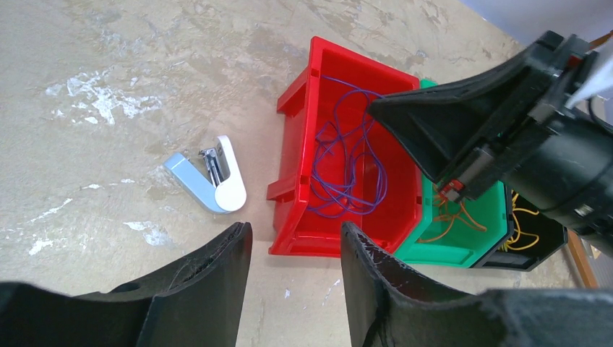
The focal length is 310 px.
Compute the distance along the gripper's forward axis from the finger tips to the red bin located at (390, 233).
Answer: Estimated 0.080 m.
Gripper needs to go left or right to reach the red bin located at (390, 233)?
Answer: From what I can see, right.
